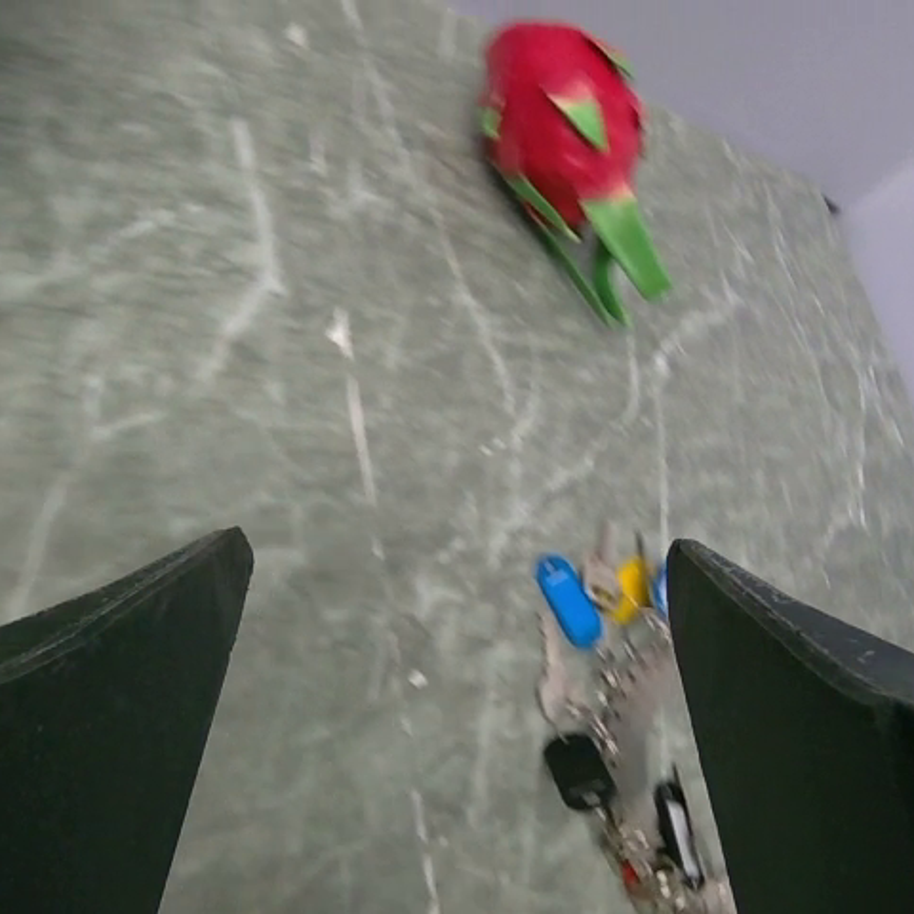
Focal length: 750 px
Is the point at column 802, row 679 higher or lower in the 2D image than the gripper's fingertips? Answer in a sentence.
In the 2D image, the point at column 802, row 679 appears lower than the gripper's fingertips.

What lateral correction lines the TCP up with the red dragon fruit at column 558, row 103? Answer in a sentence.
Seen from the wrist camera, the red dragon fruit at column 558, row 103 is offset from the fingertips by 0.04 m to the right.

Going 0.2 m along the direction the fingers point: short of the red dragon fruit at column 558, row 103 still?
Yes

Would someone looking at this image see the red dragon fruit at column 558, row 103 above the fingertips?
Yes.

